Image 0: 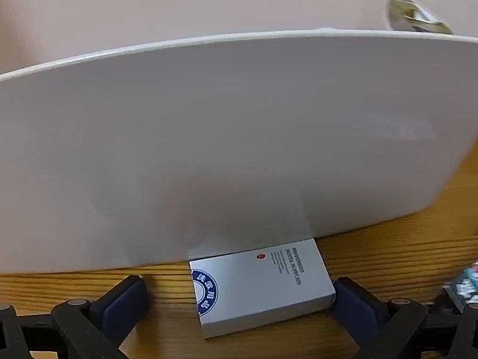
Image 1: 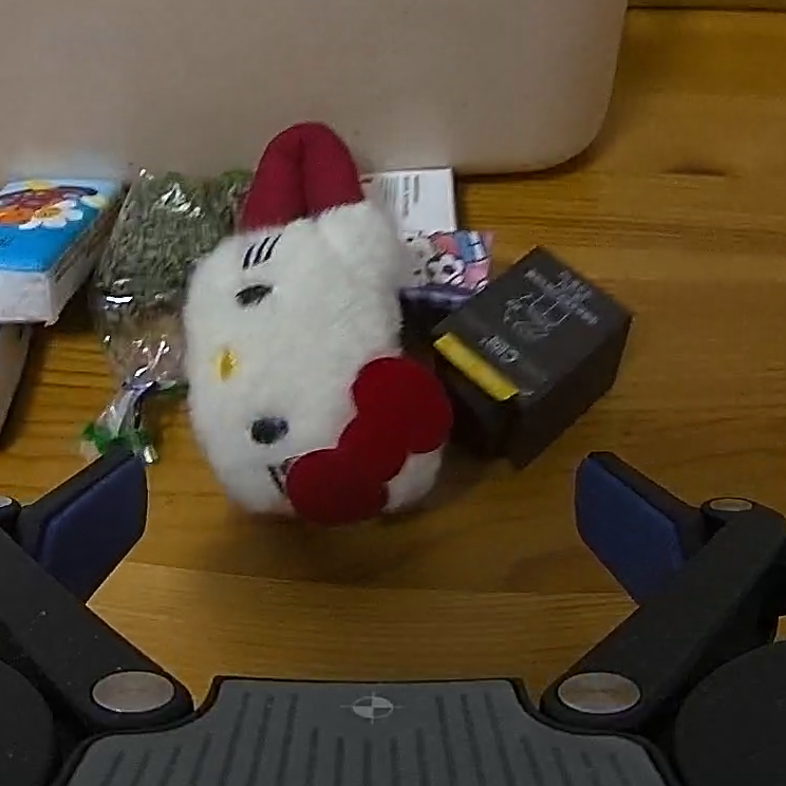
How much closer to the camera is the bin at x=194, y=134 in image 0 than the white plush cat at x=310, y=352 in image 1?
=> 7 cm
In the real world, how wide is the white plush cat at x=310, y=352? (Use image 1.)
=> 5 cm
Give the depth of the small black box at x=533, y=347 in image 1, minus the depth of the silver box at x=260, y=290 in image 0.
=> 3 cm
